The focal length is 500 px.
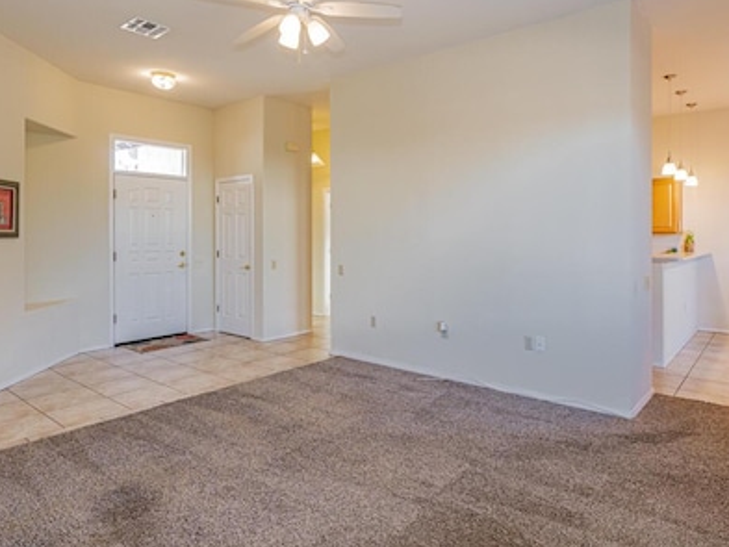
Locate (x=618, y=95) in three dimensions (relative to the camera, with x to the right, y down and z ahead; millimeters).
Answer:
(1889, -1314, 3574)

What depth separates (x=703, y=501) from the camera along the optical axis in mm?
2398

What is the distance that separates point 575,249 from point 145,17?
3.91 metres

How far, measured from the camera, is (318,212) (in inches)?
343

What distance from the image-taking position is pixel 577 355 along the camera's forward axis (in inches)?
153

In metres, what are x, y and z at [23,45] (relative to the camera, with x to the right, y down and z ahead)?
(-3.10, -2.09, 4.90)

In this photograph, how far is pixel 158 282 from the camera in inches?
267

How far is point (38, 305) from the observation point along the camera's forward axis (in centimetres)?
560

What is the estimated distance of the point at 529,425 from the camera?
3516mm

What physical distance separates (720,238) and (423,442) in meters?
5.77

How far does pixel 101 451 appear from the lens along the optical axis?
10.7 ft

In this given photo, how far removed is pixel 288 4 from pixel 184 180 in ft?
14.0

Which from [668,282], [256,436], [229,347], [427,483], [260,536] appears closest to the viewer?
[260,536]

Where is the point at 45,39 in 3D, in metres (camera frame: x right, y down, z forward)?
(-2.82, -2.08, 4.75)

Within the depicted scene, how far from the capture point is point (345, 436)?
134 inches

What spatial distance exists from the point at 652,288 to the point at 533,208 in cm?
147

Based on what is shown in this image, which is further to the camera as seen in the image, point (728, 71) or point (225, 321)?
point (225, 321)

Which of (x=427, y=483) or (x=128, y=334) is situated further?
(x=128, y=334)

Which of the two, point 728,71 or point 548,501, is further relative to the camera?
point 728,71

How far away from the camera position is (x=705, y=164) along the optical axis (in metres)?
6.58

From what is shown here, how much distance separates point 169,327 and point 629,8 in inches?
245

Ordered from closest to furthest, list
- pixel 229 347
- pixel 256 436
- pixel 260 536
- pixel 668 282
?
pixel 260 536 → pixel 256 436 → pixel 668 282 → pixel 229 347

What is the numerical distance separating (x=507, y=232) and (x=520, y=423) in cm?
163
